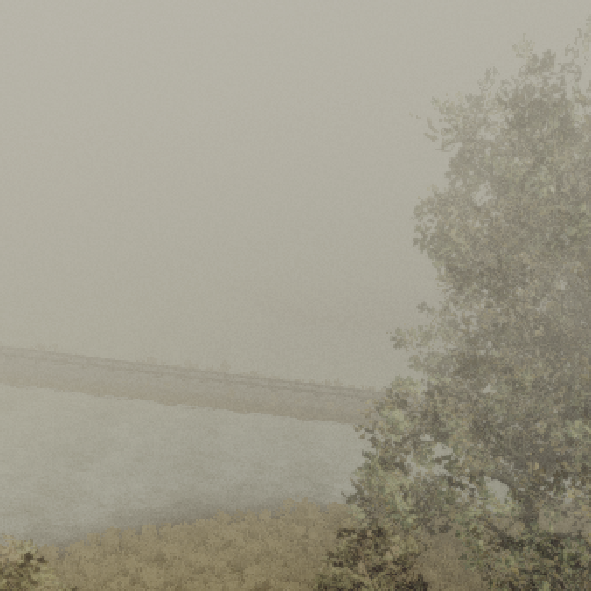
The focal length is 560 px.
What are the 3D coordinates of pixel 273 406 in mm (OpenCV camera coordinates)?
(-1308, 6741, 32296)

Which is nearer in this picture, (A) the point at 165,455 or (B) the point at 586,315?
(B) the point at 586,315

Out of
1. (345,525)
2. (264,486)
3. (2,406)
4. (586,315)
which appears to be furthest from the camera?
(2,406)

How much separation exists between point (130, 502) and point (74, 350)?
74.3 feet

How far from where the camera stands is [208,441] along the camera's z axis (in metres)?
26.7

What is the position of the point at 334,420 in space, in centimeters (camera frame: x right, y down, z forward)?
(231, 758, 3227)

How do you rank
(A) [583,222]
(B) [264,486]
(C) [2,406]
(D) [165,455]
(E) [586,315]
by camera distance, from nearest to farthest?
(A) [583,222], (E) [586,315], (B) [264,486], (D) [165,455], (C) [2,406]

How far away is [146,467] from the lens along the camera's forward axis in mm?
22784

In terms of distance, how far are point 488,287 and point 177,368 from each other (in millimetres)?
25609

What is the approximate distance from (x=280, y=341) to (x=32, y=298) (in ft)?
86.3

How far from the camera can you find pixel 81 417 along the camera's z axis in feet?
90.5

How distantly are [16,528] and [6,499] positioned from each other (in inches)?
86.8

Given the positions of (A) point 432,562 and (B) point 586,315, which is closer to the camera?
(B) point 586,315

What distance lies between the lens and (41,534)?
16803 millimetres

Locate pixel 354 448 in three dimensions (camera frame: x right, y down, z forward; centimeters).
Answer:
(310, 827, 2873)

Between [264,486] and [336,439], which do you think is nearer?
[264,486]

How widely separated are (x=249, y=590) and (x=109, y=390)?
18701mm

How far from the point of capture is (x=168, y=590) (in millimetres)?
14279

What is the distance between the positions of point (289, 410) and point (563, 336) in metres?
18.8
